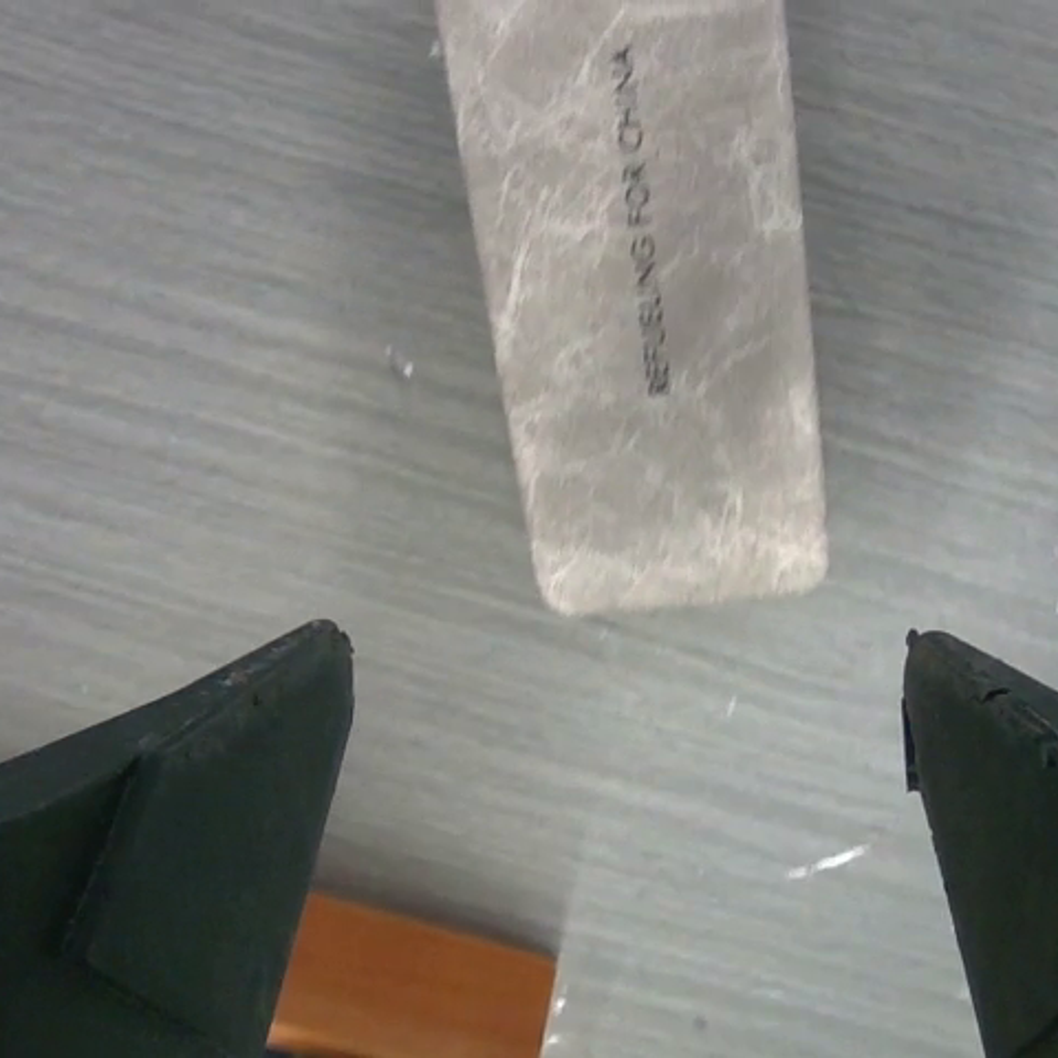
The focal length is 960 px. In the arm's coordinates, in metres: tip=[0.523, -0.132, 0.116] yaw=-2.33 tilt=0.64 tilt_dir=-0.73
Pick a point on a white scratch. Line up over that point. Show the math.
White scratch: pixel (832, 860)
Where the gripper would land: (636, 550)
Error right in the image ≈ 0.053 m
Error up in the image ≈ -0.098 m
Image right, in the arm's axes = (cos(yaw), sin(yaw)) = (cos(-2.33), sin(-2.33)) = (-0.688, -0.725)
Image up, in the arm's axes = (-sin(yaw), cos(yaw)) = (0.725, -0.688)
Move = error right × image right + error up × image up = 0.053 × (-0.688, -0.725) + (-0.098) × (0.725, -0.688) = (-0.108, 0.029) m
Goal = tip + move = (0.523, -0.132) + (-0.108, 0.029) = (0.415, -0.103) m
Distance to move = √((-0.108)² + 0.029²) = 0.112 m
Already lined up (within 0.02 m)? 0.112 ≥ 0.02, so no
